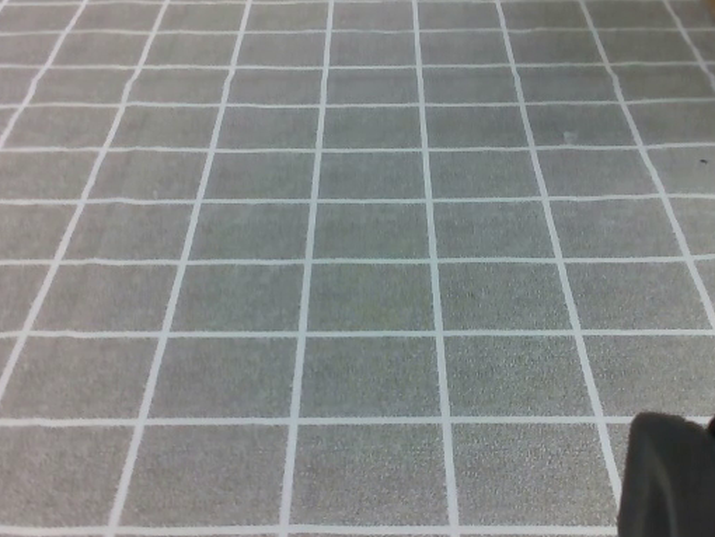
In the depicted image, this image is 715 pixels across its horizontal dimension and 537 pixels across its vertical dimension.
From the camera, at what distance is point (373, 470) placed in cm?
25.8

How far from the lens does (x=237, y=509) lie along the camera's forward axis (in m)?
0.249

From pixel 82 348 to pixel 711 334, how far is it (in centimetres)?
22.1

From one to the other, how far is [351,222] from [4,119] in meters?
0.187

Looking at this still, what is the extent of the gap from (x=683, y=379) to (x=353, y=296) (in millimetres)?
119

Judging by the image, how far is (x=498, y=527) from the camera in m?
0.242

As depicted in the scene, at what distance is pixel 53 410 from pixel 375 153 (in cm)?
18.3

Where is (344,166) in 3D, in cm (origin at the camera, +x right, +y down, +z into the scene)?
(-0.6, -4.6, 38.4)

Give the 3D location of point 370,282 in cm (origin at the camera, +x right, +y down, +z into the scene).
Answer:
(0.5, 0.5, 32.4)

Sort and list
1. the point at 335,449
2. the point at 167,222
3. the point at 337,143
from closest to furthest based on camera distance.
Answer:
1. the point at 335,449
2. the point at 167,222
3. the point at 337,143

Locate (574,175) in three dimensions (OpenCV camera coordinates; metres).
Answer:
(0.094, -0.040, 0.373)

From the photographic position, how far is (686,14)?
48.9 cm

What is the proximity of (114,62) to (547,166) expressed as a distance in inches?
9.33

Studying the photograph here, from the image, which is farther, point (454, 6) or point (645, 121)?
point (454, 6)

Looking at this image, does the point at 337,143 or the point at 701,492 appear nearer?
the point at 701,492

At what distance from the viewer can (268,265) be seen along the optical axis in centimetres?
33.3

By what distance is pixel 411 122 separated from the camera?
41.0 cm

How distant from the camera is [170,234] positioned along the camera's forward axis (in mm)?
350

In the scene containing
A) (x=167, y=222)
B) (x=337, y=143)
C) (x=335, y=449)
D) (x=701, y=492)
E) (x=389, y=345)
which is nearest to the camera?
(x=701, y=492)

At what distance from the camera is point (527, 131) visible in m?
0.401

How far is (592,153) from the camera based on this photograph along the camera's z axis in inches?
15.17

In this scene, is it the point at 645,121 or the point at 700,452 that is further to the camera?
the point at 645,121

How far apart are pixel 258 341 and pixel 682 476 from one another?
223mm
